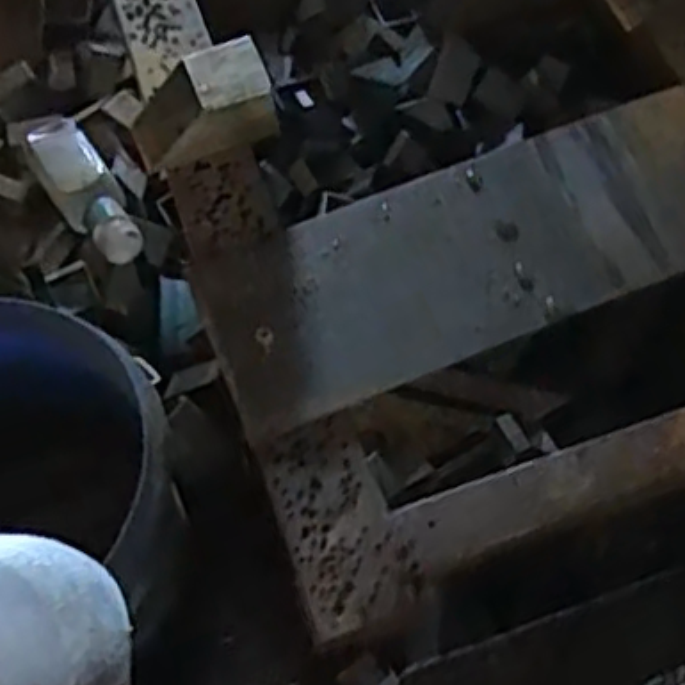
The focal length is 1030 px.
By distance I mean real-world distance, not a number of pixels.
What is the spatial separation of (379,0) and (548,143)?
684mm

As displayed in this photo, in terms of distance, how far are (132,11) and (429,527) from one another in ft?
1.19

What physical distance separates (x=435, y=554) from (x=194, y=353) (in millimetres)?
541

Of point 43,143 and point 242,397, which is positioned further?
point 43,143

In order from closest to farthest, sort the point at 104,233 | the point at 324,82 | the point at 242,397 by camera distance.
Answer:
the point at 242,397
the point at 104,233
the point at 324,82

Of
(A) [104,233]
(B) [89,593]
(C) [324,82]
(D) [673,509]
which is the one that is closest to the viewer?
(B) [89,593]

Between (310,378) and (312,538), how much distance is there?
78 millimetres

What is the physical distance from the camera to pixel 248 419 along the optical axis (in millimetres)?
508

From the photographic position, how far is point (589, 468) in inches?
19.09

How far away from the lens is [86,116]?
1.03 m

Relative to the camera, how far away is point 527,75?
1.06 metres

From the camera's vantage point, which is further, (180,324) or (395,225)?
(180,324)

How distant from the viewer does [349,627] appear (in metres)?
0.47

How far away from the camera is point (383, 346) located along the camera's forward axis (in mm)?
510

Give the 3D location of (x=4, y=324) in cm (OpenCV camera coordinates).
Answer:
(-24.7, -1.3, 75.7)

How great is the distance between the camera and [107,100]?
103.4cm

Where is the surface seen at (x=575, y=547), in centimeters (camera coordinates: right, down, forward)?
(18.8, 16.4, 84.1)

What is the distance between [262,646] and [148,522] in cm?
20.1

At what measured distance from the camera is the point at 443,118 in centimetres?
101.7

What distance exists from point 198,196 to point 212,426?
36.9cm

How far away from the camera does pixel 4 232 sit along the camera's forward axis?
1.02 meters

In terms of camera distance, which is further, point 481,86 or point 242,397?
point 481,86

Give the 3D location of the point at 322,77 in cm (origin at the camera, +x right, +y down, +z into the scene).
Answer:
(-2.1, -27.9, 107.0)
